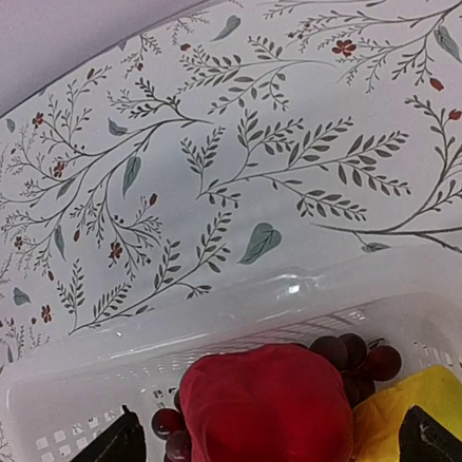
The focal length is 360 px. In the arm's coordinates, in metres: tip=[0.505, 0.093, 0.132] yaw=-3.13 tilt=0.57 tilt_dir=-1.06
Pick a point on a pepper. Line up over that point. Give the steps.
Pepper: at (268, 411)
Going straight down, the gripper lands at: (273, 427)
Gap right in the picture ≈ -0.002 m
Gap up in the picture ≈ 0.004 m
Picture right, in the arm's axes = (cos(yaw), sin(yaw)) = (cos(-3.13), sin(-3.13)) = (-1.000, -0.012)
Picture up, in the arm's axes = (-sin(yaw), cos(yaw)) = (0.012, -1.000)
Move = gap right × picture right + gap up × picture up = -0.002 × (-1.000, -0.012) + 0.004 × (0.012, -1.000) = (0.002, -0.004) m
New position = tip + move = (0.505, 0.093) + (0.002, -0.004) = (0.507, 0.089) m
Length of the move = √(0.002² + (-0.004)²) = 0.004 m
Lined up before moving (within 0.02 m)? 0.004 < 0.02, so yes
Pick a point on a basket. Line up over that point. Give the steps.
Basket: at (441, 307)
Going straight down, the gripper lands at: (273, 427)
Gap right in the picture ≈ 0.067 m
Gap up in the picture ≈ 0.020 m
Picture right, in the arm's axes = (cos(yaw), sin(yaw)) = (cos(-3.13), sin(-3.13)) = (-1.000, -0.012)
Picture up, in the arm's axes = (-sin(yaw), cos(yaw)) = (0.012, -1.000)
Move = gap right × picture right + gap up × picture up = 0.067 × (-1.000, -0.012) + 0.020 × (0.012, -1.000) = (-0.067, -0.021) m
New position = tip + move = (0.505, 0.093) + (-0.067, -0.021) = (0.438, 0.072) m
Length of the move = √((-0.067)² + (-0.021)²) = 0.070 m
Lined up before moving (within 0.02 m)? 0.070 ≥ 0.02, so no
